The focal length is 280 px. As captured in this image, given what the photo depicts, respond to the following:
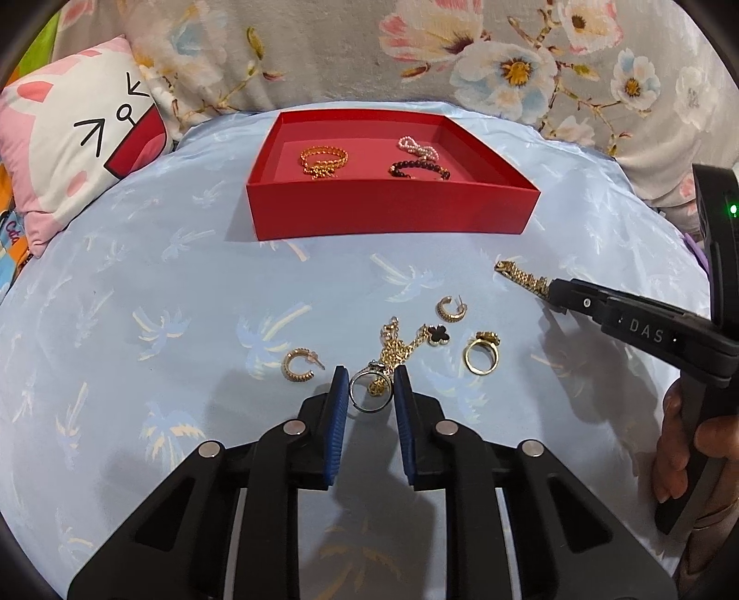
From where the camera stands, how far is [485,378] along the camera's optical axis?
143 mm

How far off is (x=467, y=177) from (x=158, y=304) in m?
0.346

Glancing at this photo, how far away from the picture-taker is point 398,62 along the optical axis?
1.221 feet

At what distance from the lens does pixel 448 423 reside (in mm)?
77

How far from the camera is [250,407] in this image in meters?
0.122

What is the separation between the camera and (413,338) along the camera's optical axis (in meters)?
0.158

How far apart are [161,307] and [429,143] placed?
15.90 inches

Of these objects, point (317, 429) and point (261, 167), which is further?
point (261, 167)

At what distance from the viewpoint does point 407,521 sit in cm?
9.3

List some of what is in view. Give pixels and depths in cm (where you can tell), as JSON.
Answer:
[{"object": "gold ring", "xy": [481, 354]}, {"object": "pink cat-face cushion", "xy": [79, 153]}, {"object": "red tray", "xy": [393, 217], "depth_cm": 21.0}, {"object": "gold chain bracelet", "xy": [324, 162]}, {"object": "silver ring", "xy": [368, 393]}, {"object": "floral blanket", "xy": [462, 56]}]

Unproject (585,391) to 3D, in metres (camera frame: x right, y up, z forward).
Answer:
(0.138, -0.059, 0.136)

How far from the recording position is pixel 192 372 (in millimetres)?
129

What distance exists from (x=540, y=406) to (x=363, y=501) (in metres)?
0.107

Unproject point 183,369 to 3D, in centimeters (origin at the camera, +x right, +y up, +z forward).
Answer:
(-10.4, -3.9, 12.9)

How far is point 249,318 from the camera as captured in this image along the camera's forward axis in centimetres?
15.7

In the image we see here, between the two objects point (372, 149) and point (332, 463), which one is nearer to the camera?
point (332, 463)

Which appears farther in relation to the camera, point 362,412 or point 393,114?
point 393,114

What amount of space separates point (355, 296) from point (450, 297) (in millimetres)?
60
